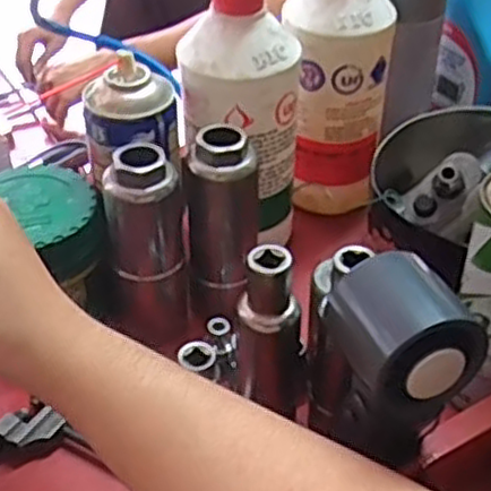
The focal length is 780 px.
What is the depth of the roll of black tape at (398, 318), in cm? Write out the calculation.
Edges: (349, 271), (458, 393)
Physical span ≈ 8.0 cm
Apparent span = √((458 - 349)² + (393 - 271)²) = 164 px
Depth = focal length · physical span / apparent span = 780 · 8.0 / 164 = 38.0 cm
